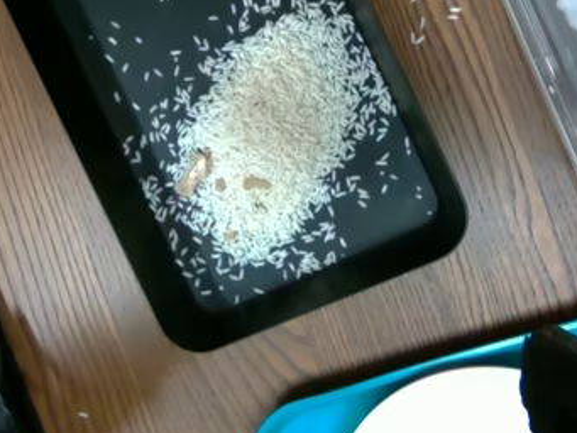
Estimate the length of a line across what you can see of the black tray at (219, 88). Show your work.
True span ≈ 20.0 cm
Endpoints: (79, 156), (373, 15)
Span in the image = √((373 − 79)² + (156 − 15)²) = 326 px
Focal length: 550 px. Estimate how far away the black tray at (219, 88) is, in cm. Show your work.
Depth = focal length × true span ÷ span in the image = 550 × 20.0 ÷ 326 = 33.7 cm
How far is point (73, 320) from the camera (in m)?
0.375
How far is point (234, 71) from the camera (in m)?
0.339
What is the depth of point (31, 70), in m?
0.364
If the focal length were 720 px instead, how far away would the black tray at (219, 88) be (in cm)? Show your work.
Depth = focal length × true span ÷ span in the image = 720 × 20.0 ÷ 326 = 44.2 cm
